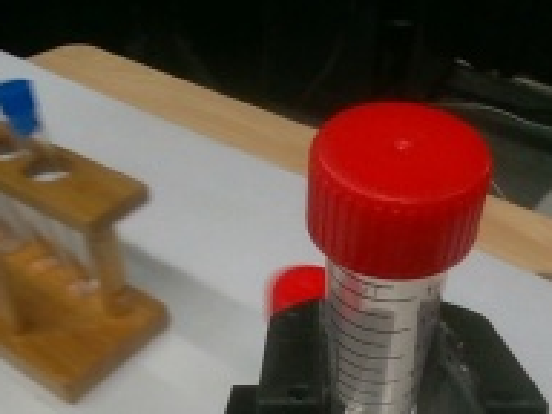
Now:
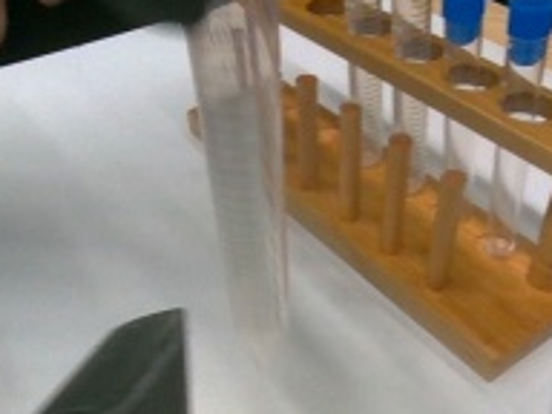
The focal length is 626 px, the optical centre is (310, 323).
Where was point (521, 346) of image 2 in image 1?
[94, 369]
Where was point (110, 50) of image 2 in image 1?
out of view
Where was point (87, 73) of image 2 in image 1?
out of view
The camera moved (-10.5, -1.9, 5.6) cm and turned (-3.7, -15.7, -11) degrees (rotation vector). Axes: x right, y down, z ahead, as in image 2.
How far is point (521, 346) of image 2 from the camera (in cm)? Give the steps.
In image 1: (94, 369)
Lens distortion: small
Corrected for the turn = (94, 369) rotated by (3.7, 15.7, 11) degrees = (272, 303)
Disparity in x = 272 - 521 = -249 px
Pixels from centre = 272 - 310 = -38 px
Depth = (focal length × move right - pixels from centre × move ahead) / disparity = (626 × (-10.5) - (-38) × 5.6) / (-249) = (-6573 - (-212.8)) / (-249) = -6360.2 / (-249) = 25.5 cm
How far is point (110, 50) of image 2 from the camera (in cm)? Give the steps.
In image 1: out of view, so can't triangulate
Depth by eye ≈ 45.9 cm
